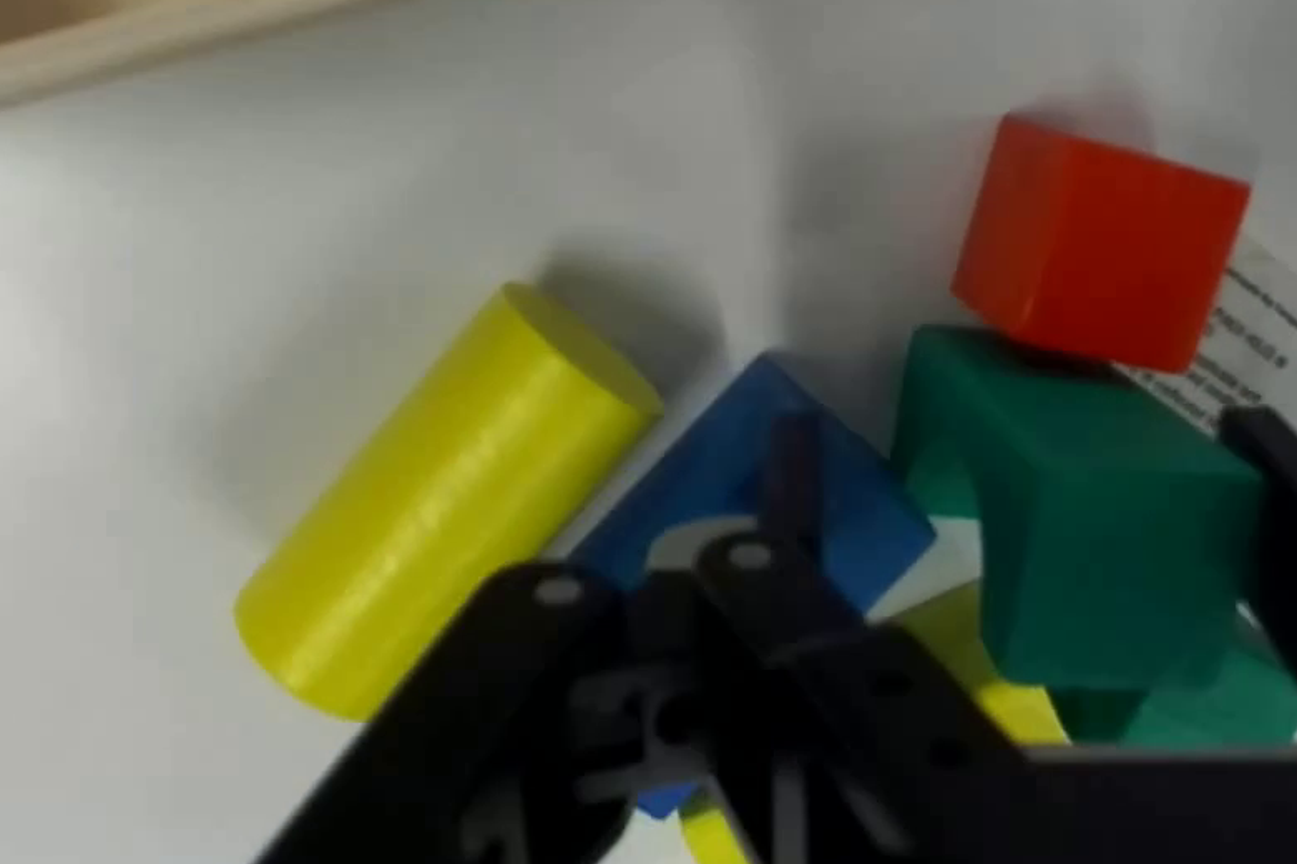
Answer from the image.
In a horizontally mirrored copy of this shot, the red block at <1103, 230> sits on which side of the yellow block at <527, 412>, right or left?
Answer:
Left
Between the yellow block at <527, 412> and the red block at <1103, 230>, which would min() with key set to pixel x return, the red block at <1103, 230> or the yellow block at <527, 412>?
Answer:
The yellow block
